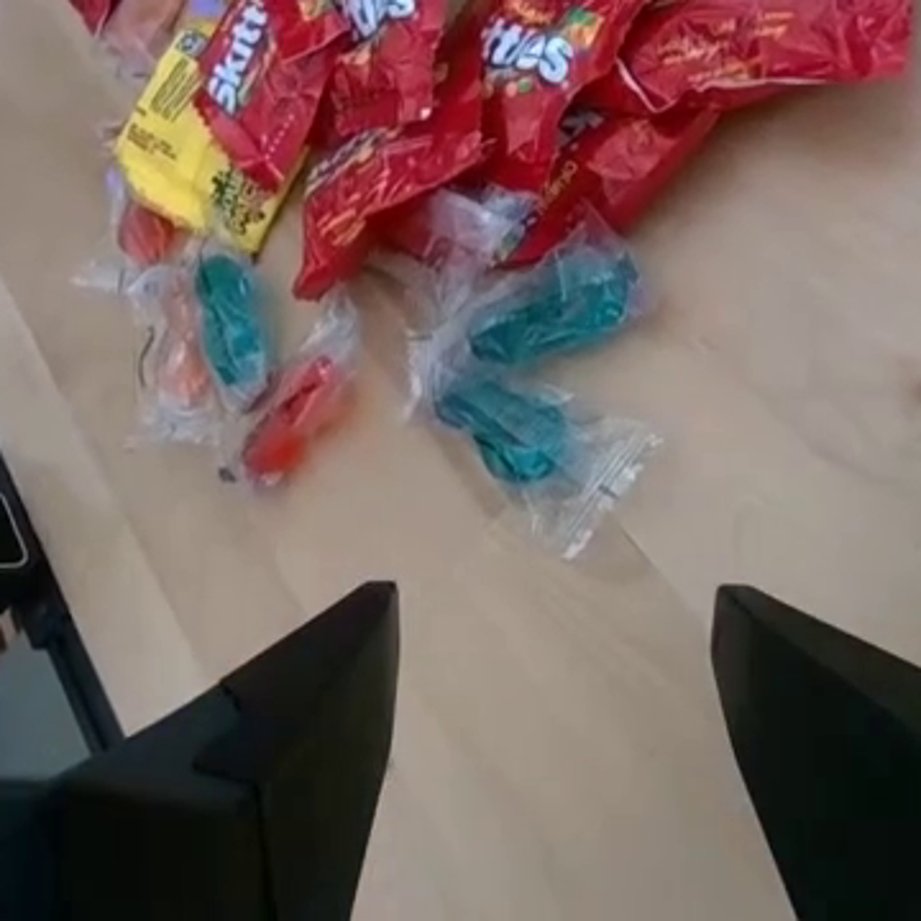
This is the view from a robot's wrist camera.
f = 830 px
1. Estimate the width of the teal sweet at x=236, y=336: is it below 44 millimeters? Return a boolean.
true
2. Which way across the photo must the red packet at x=720, y=52 be dragged so that it reaches the teal sweet? Answer right or left.
left
3. The red packet at x=720, y=52 stays put; if you carried the yellow packet at x=185, y=180 there, would you move it right or left across the image?
right
4. Does the yellow packet at x=185, y=180 have to move farther from or closer to the camera to get to the red packet at x=720, y=52?
closer
